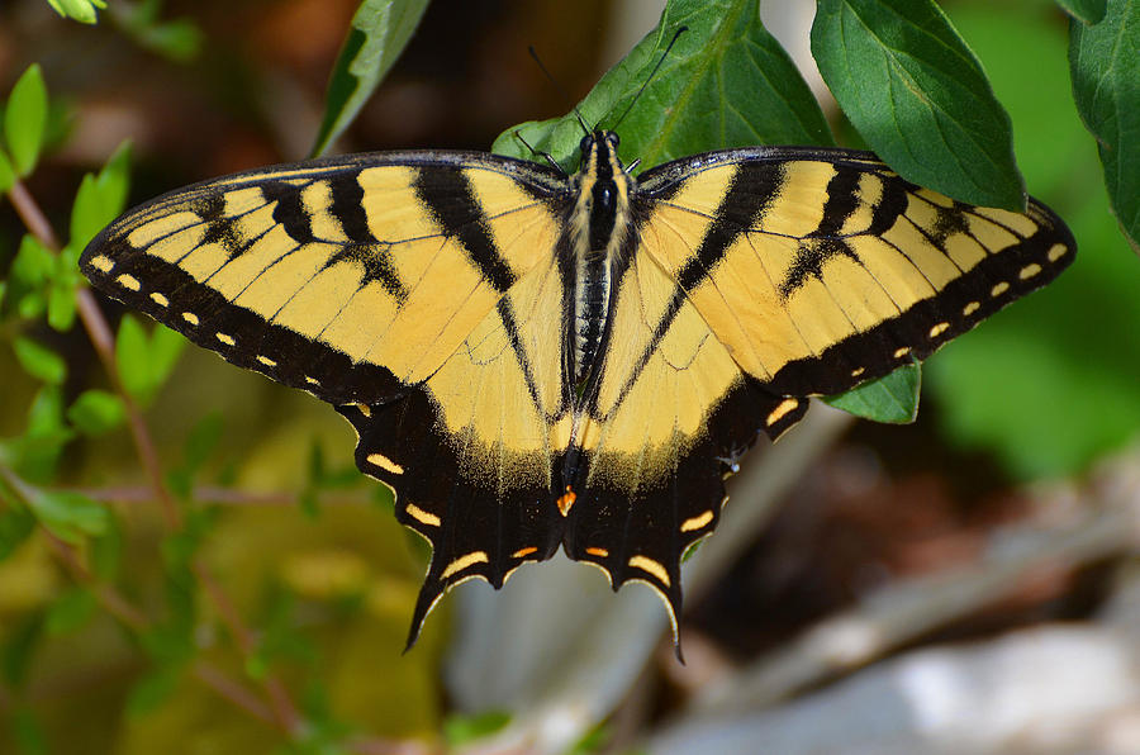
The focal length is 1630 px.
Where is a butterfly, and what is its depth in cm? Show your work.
Position in the image: (566, 326)
Endpoints: (110, 295), (1068, 257)
Size in the image = sqrt((1068 - 110)^2 + (295 - 257)^2) = 959 px
Physical size: about 9.5 cm
Distance from the camera = focal length * physical size / size in the image = 1630 * 9.5 / 959 = 16.1 cm
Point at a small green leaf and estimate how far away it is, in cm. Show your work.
Position in the image: (100, 198)
Endpoints: (72, 247), (129, 142)
Size in the image = sqrt((129 - 72)^2 + (247 - 142)^2) = 119 px
Physical size: about 1.1 cm
Distance from the camera = focal length * physical size / size in the image = 1630 * 1.1 / 119 = 15.1 cm
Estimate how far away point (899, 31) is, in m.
0.132
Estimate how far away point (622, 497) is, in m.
0.170
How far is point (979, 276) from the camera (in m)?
0.152
